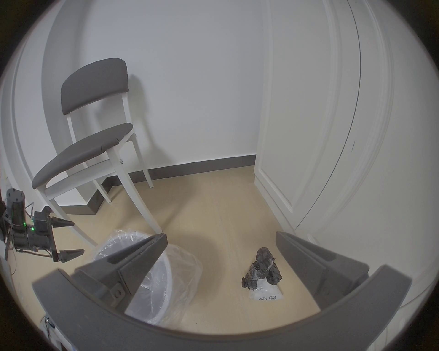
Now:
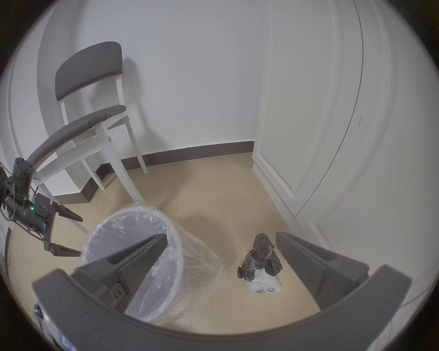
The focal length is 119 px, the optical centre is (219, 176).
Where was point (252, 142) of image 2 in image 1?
[254, 156]
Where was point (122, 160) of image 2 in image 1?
[129, 174]
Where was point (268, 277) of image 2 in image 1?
[269, 286]
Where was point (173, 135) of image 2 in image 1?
[178, 150]
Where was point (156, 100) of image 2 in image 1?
[161, 117]
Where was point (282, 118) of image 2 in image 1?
[281, 138]
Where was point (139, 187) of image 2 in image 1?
[145, 200]
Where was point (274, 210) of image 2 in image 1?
[276, 222]
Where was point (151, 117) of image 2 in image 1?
[156, 133]
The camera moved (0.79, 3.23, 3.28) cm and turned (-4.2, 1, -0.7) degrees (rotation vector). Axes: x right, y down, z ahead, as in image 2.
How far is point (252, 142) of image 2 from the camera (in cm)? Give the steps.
Match in image 1: (254, 156)
Lens distortion: small
Without the rotation = (254, 156) rotated by (4.2, -1, 0.7) degrees = (253, 147)
Parallax in y = 147 − 142 = 5 px, too small to triangulate
Depth ≈ 84.7 cm
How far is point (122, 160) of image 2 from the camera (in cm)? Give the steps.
Match in image 1: (129, 174)
Lens distortion: too large to triangulate
Depth ≈ 68.7 cm
